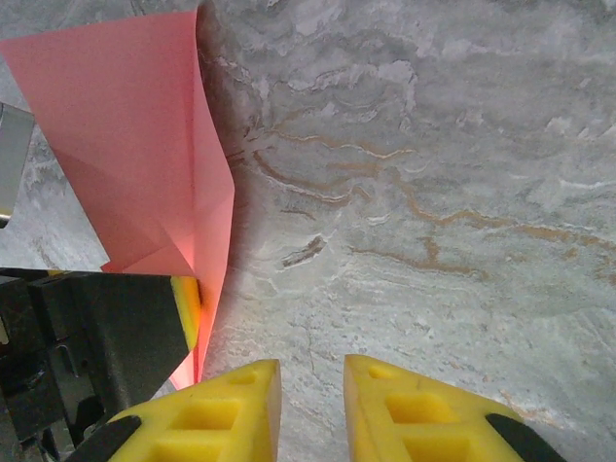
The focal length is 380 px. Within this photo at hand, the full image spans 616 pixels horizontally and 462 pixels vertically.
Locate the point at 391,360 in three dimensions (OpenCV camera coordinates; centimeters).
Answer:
(2.9, 4.5, 13.2)

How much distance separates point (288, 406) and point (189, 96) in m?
0.154

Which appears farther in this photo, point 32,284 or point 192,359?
point 192,359

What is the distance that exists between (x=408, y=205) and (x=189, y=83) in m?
0.130

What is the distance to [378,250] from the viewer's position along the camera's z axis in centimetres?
13.2

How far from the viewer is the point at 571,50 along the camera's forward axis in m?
0.094

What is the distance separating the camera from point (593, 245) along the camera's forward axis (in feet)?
0.310

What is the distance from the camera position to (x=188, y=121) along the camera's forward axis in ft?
0.624

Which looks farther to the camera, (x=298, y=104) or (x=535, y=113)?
(x=298, y=104)

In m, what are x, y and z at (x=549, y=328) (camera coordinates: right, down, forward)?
(0.065, 0.026, 0.102)

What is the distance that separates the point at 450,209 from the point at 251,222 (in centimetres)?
8.8

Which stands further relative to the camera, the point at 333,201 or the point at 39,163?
the point at 39,163

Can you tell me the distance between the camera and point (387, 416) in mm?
64

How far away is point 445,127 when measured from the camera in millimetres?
115

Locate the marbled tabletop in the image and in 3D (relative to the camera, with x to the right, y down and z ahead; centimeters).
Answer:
(463, 192), at (4.7, -1.2, 11.3)

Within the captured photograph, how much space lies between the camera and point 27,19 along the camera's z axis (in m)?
0.328

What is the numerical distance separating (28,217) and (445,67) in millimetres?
404

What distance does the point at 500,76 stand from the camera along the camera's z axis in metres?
0.105
